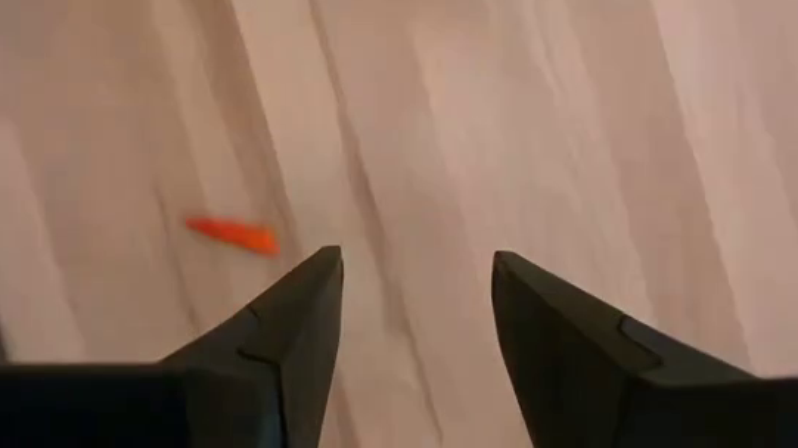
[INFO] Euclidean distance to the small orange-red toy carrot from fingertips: 7.2 inches.
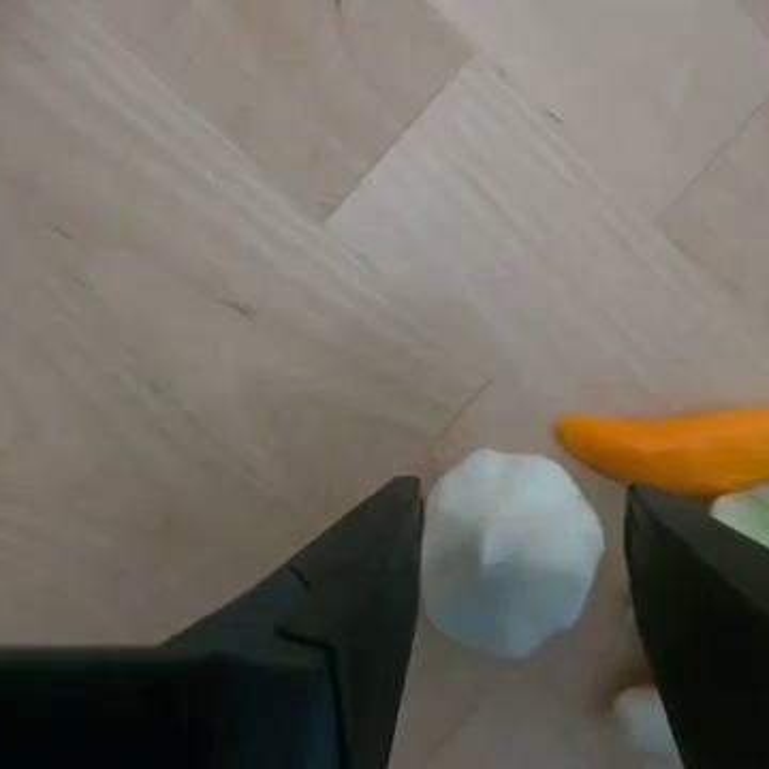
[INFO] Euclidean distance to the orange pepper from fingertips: 1.8 inches.
